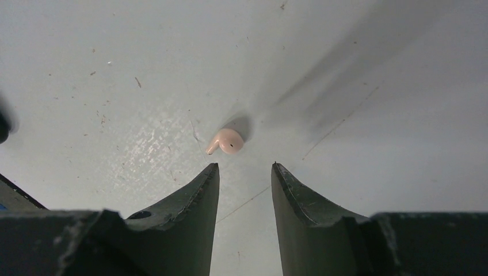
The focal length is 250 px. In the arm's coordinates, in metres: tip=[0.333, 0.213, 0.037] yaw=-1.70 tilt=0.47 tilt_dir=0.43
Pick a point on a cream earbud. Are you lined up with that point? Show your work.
Cream earbud: at (228, 140)
Spot straight below the gripper: (254, 147)
Gap right in the picture: about -0.019 m
Gap up in the picture: about 0.004 m
Picture right, in the arm's axes = (cos(yaw), sin(yaw)) = (cos(-1.70), sin(-1.70)) = (-0.129, -0.992)
Picture up, in the arm's axes = (-sin(yaw), cos(yaw)) = (0.992, -0.129)
Move = gap right * picture right + gap up * picture up = -0.019 * (-0.129, -0.992) + 0.004 * (0.992, -0.129) = (0.006, 0.018) m
Goal = tip + move = (0.333, 0.213) + (0.006, 0.018) = (0.339, 0.231) m
Distance to move = sqrt(0.006^2 + 0.018^2) = 0.019 m
Lined up (within 0.02 m)? 0.019 < 0.02, so yes
